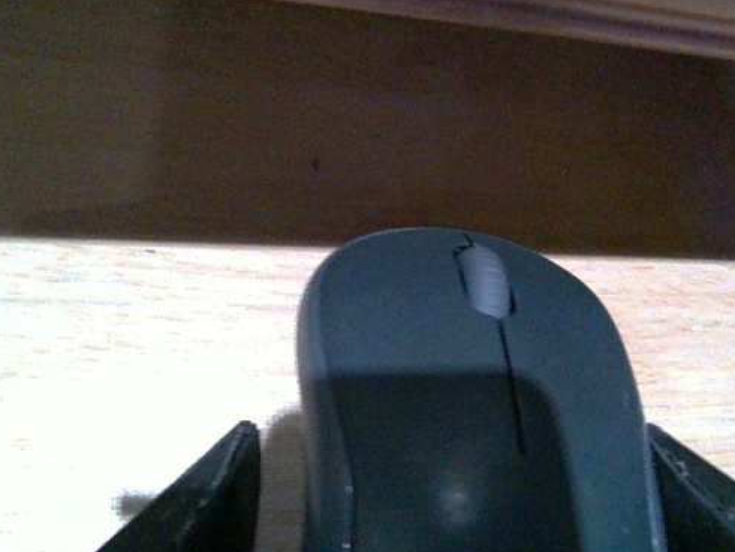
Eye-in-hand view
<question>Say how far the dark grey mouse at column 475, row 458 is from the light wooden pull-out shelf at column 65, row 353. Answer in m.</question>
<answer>about 0.076 m</answer>
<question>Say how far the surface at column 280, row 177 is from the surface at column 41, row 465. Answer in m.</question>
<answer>about 0.071 m</answer>
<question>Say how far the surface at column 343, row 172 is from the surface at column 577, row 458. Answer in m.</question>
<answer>about 0.079 m</answer>
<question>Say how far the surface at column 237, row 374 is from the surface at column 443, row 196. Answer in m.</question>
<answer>about 0.060 m</answer>
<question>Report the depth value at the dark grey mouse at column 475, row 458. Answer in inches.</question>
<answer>about 3.1 in</answer>
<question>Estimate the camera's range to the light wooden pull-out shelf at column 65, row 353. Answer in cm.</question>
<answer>about 10.9 cm</answer>
